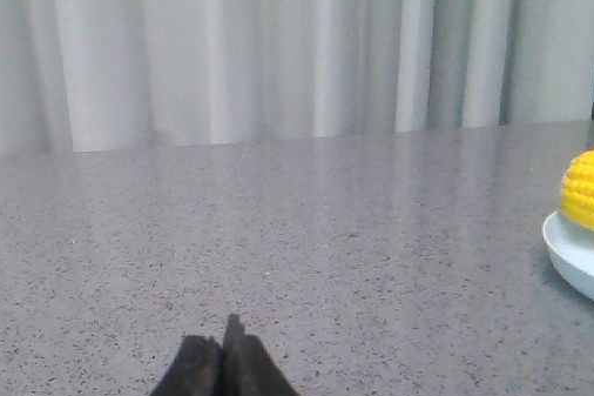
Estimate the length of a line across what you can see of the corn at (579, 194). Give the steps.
Physical span ≈ 4.3 cm
Edge pixels: (579, 155), (579, 223)
Span in the image = 223 - 155 = 68 px
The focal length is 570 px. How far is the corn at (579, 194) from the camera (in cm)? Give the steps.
Distance = focal length · physical span / span in the image = 570 · 4.3 / 68 = 36.0 cm
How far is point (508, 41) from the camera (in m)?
0.72
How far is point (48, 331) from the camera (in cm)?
32.1
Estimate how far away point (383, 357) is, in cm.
27.7
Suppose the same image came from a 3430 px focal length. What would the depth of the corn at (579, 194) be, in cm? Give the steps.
Distance = focal length · physical span / span in the image = 3430 · 4.3 / 68 = 216.9 cm
